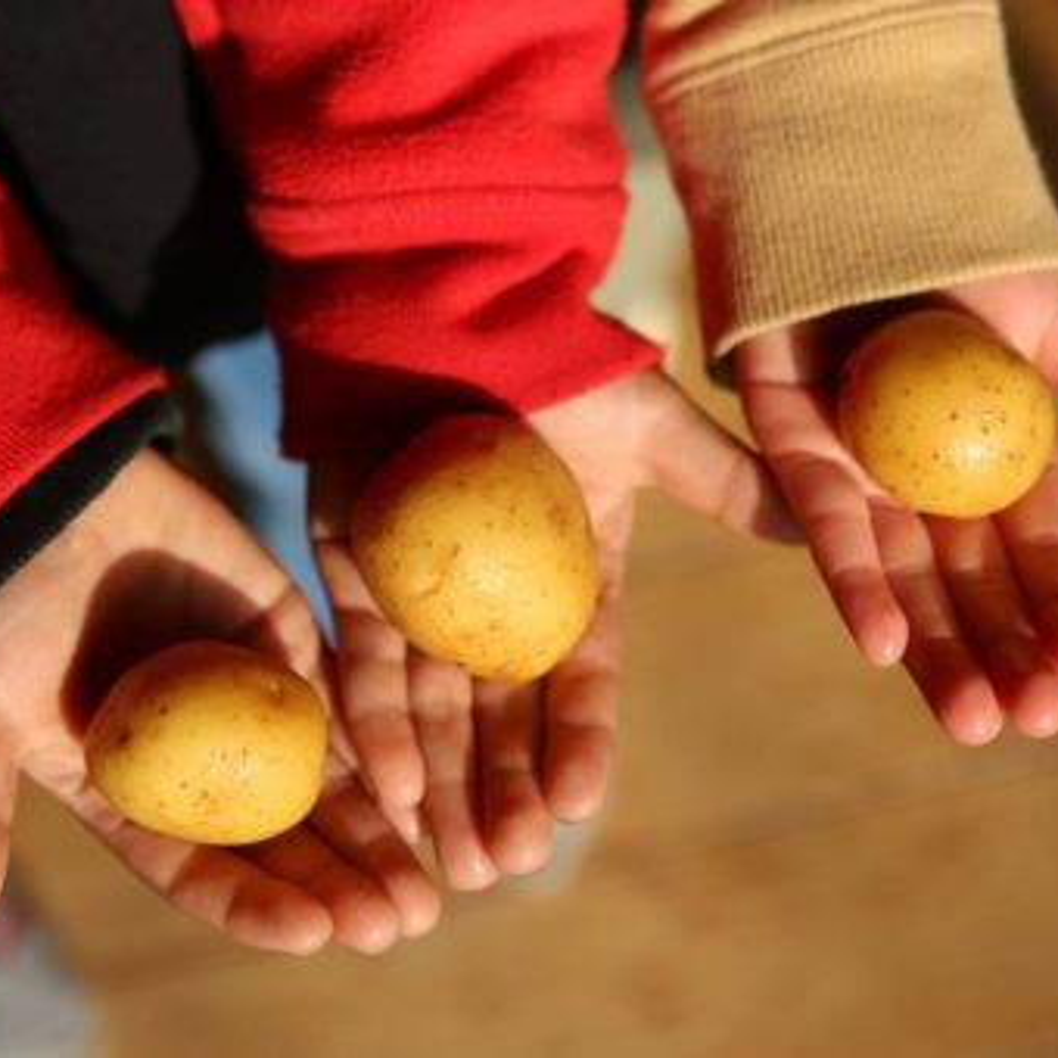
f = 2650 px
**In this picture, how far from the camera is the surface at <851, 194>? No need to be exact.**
The depth is 56cm.

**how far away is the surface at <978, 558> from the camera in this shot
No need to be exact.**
55cm from the camera.

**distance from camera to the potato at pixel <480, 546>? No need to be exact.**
I'd say 54cm.

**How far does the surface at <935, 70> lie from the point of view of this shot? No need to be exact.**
Somewhere near 56cm.

